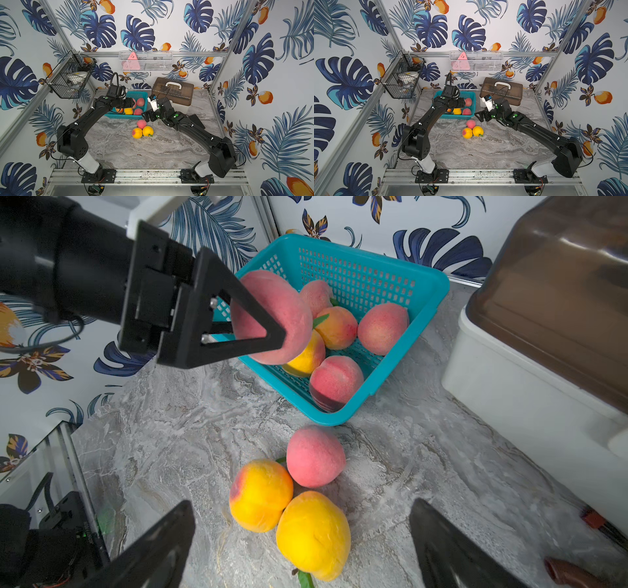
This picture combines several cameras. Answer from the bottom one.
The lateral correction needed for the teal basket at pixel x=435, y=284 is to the right.
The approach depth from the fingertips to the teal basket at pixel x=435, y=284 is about 264 millimetres.
